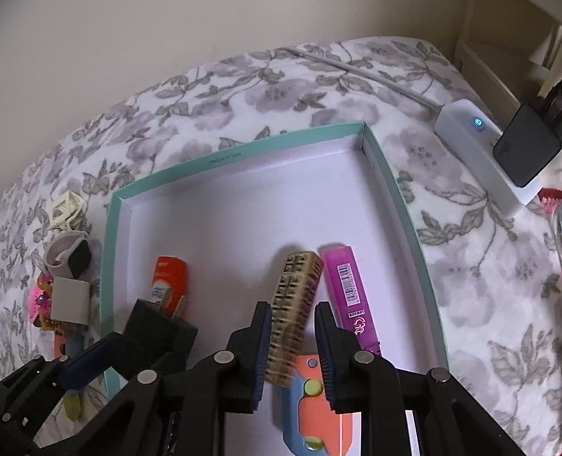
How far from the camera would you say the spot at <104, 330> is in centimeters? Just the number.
15.2
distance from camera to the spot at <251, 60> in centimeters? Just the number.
29.6
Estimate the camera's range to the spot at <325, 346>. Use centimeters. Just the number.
8.7
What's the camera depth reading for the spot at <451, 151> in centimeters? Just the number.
19.0
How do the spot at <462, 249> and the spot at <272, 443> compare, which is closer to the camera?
spot at <272, 443>
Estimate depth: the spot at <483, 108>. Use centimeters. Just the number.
20.8
